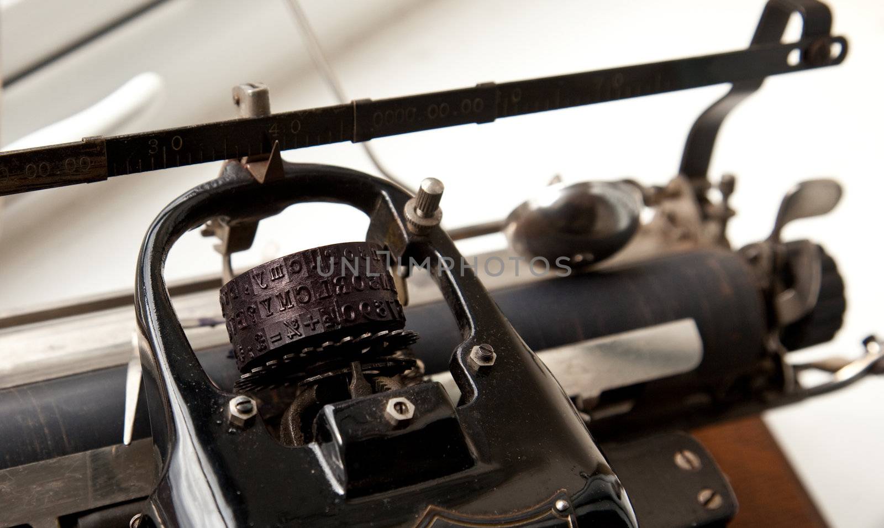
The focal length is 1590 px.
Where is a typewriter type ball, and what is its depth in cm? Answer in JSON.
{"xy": [316, 318], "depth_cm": 31.6}
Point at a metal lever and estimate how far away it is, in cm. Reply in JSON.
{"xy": [806, 203], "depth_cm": 44.1}
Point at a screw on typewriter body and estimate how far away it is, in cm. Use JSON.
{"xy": [424, 207], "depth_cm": 34.7}
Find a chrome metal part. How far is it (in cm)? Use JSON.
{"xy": [574, 222], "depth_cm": 40.8}
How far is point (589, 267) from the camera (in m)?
0.42
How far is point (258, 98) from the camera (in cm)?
35.3
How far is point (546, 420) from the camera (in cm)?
32.2
